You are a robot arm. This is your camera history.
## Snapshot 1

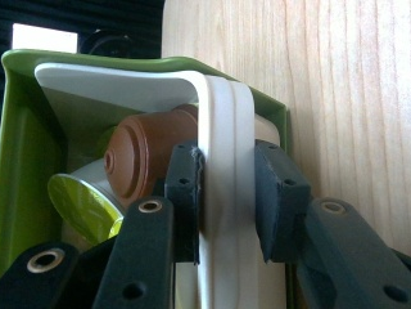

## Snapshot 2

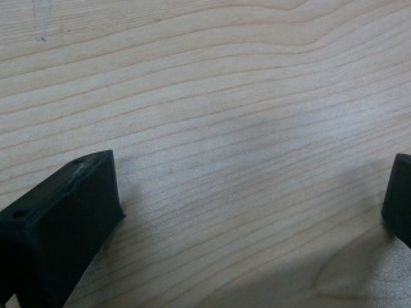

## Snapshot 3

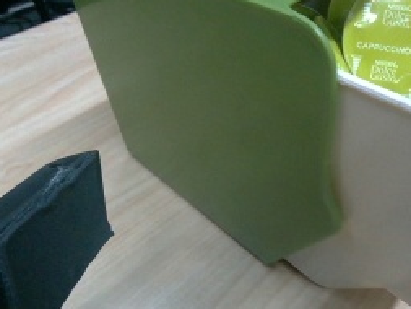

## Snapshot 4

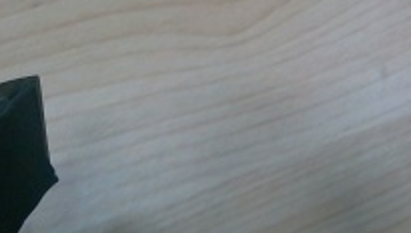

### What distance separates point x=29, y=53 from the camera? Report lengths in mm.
145mm

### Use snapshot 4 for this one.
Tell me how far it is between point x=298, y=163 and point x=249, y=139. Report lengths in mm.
15mm

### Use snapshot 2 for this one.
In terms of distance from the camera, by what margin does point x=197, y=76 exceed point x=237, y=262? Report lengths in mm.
33mm

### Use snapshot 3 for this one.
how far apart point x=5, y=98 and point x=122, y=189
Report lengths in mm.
152mm

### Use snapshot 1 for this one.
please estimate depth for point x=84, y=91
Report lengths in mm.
104mm

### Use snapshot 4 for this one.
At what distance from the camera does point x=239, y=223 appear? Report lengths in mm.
117mm

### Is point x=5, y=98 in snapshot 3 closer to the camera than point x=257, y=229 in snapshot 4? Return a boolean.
False

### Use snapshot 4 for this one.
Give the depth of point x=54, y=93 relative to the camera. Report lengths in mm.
138mm

